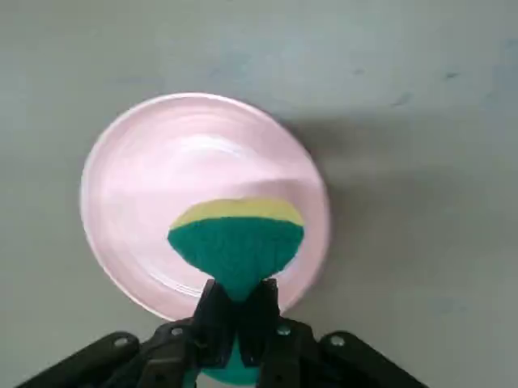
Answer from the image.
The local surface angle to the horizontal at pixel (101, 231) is 32 degrees.
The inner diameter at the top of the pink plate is 191 mm.
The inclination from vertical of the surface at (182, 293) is 69 degrees.
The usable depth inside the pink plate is 21 mm.
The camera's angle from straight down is 18 degrees.
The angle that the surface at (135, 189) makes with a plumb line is 78 degrees.
